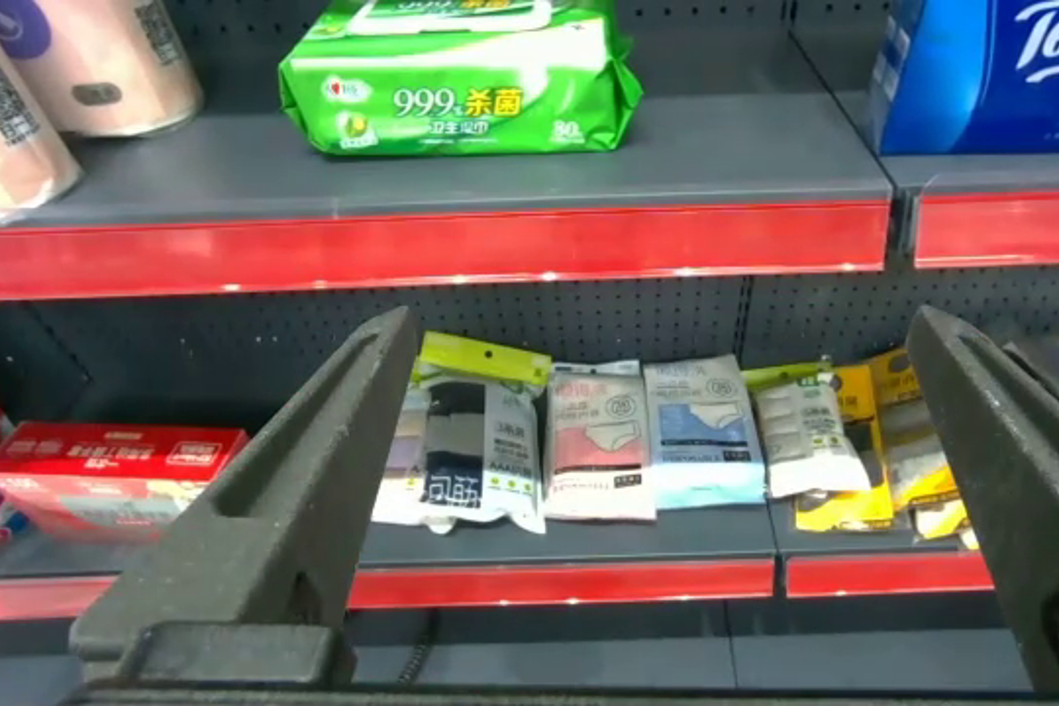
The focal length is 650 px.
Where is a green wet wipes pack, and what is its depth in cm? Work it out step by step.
Position in the image: (459, 79)
Endpoints: (279, 78), (638, 78)
Span in the image = 638 - 279 = 359 px
True span ~ 20.4 cm
Depth = focal length * true span / span in the image = 650 * 20.4 / 359 = 36.9 cm
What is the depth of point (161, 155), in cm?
42.3
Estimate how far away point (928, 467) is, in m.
0.694
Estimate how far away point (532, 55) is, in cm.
36.6
